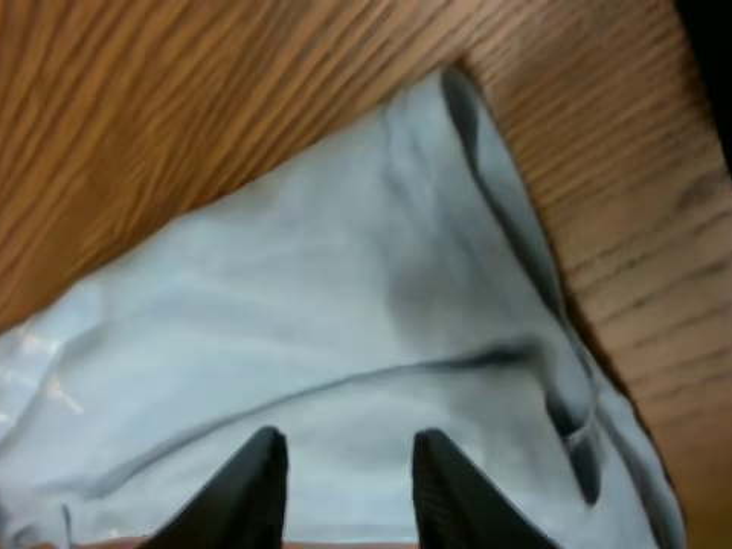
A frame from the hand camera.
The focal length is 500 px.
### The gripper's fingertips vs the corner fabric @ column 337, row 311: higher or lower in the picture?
lower

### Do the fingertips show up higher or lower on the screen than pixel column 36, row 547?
higher

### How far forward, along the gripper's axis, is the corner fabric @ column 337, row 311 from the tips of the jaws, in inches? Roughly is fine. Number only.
3

